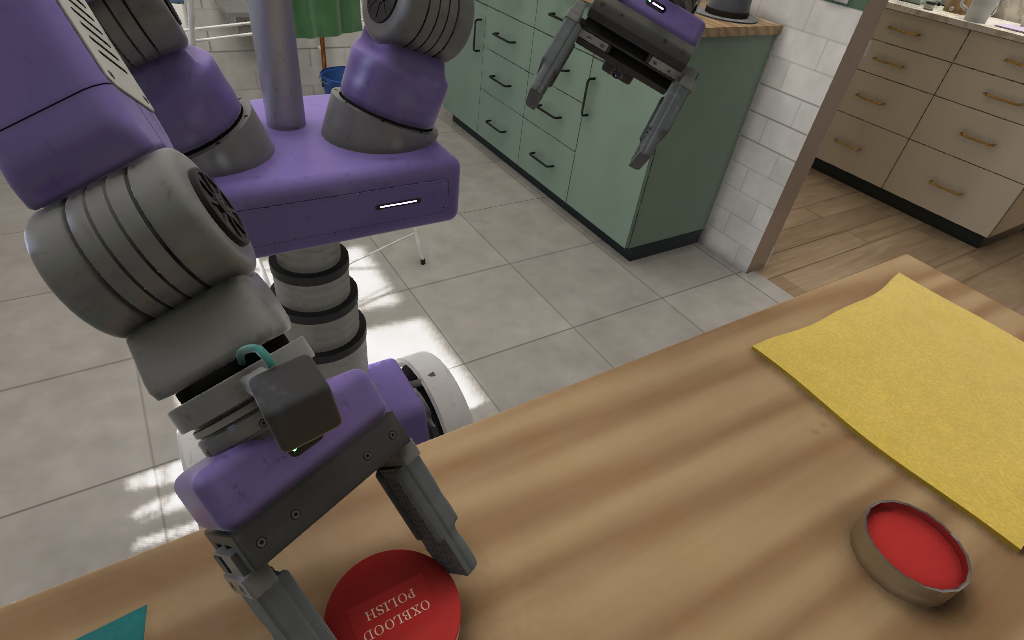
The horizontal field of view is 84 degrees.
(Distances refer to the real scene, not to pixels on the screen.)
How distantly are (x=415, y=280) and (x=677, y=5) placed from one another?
170.1 cm

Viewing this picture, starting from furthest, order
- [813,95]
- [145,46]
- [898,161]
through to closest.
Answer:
1. [898,161]
2. [813,95]
3. [145,46]

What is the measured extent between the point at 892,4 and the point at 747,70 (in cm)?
145.1

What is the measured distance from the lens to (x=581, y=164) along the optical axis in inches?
93.94

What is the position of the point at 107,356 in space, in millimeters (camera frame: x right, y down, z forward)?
(-1176, 106, 1656)

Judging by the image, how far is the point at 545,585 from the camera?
0.359m

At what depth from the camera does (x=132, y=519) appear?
1.288 metres

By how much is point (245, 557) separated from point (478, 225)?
90.02 inches

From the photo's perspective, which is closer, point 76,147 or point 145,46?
point 76,147

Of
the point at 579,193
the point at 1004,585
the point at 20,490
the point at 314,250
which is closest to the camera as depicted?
the point at 1004,585

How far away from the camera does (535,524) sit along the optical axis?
1.282ft

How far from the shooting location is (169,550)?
35.0 cm

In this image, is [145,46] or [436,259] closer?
[145,46]

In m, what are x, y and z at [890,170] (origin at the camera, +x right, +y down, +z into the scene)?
(2.016, -0.796, 3.034)

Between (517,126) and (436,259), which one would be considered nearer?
(436,259)

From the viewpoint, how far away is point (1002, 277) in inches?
103.79

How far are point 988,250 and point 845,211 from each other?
675 mm

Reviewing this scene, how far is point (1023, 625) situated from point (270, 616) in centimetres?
46.4

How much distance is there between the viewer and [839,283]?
2.242 ft

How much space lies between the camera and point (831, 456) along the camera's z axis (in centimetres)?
46.9

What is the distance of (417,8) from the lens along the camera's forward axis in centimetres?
69.0

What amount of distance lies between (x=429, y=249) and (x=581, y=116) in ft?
2.683

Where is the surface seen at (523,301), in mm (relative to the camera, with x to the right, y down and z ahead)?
(42, -68, 2085)
